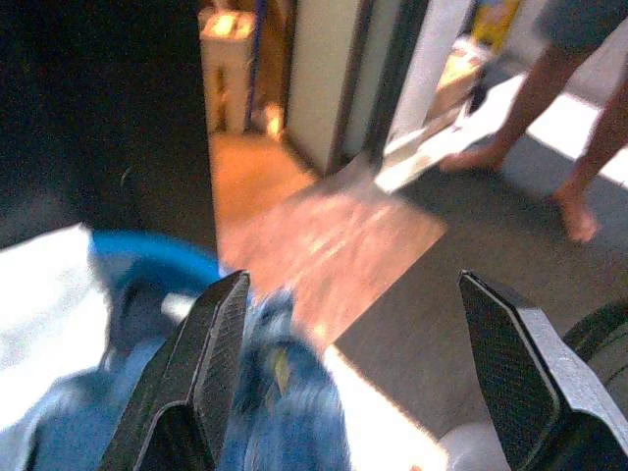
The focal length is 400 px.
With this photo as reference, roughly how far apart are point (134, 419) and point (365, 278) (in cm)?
87.3

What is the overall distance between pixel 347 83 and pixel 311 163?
26.0cm

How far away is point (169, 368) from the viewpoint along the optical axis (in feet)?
0.241

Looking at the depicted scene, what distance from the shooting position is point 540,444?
7.1 cm

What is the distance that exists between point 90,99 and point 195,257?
0.484ft

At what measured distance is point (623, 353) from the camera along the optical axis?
0.324 m

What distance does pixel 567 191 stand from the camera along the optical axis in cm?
114.5

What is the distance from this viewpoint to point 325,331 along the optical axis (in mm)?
831

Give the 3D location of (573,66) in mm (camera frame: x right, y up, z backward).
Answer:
(658, 414, -1004)

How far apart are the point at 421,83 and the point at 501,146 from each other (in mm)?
333

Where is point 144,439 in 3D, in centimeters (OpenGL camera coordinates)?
(-2.7, -3.4, -6.3)

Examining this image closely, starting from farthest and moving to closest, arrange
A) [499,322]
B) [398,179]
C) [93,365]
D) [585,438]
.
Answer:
[398,179], [93,365], [499,322], [585,438]

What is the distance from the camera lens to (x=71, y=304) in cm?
32.4

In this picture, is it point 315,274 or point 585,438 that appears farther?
point 315,274

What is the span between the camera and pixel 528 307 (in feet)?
0.282

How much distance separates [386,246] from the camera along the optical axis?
3.239 feet

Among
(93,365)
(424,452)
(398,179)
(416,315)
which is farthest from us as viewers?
(398,179)

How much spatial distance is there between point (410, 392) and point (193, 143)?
2.006 feet

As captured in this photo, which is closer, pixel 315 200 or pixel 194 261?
pixel 194 261

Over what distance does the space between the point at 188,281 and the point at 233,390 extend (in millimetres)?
247

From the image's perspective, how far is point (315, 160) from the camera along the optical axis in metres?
1.100

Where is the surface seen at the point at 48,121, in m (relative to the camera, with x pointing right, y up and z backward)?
(-0.198, 0.080, -0.294)

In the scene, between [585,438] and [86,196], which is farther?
[86,196]
